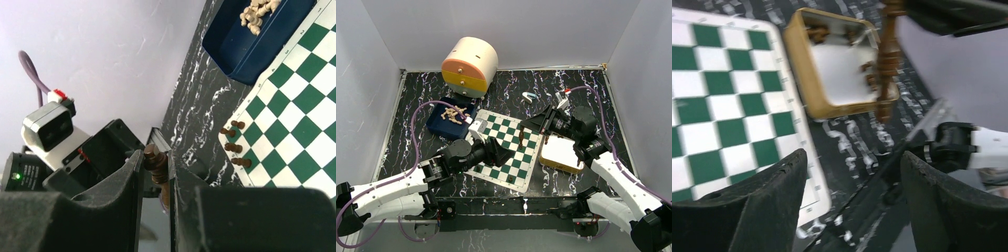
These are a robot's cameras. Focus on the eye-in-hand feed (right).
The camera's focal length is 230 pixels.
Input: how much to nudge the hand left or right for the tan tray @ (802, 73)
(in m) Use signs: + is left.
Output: 0.090
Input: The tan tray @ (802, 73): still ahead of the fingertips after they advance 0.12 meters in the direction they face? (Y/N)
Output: Y
